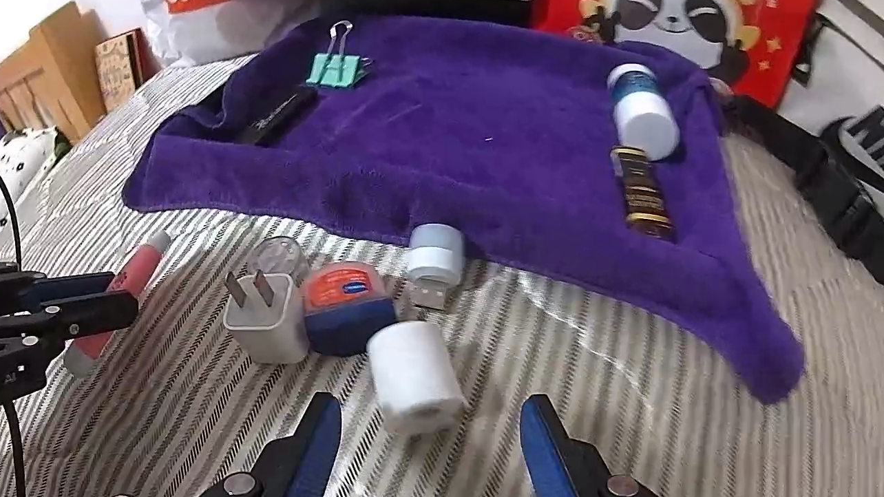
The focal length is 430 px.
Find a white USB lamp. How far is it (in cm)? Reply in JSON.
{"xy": [436, 265], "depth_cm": 16.8}
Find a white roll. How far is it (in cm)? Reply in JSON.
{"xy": [416, 376], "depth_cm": 13.5}
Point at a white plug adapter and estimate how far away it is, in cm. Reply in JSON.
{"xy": [267, 320], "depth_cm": 14.9}
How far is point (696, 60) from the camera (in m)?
0.25
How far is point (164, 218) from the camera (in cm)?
23.0
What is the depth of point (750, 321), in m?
0.14
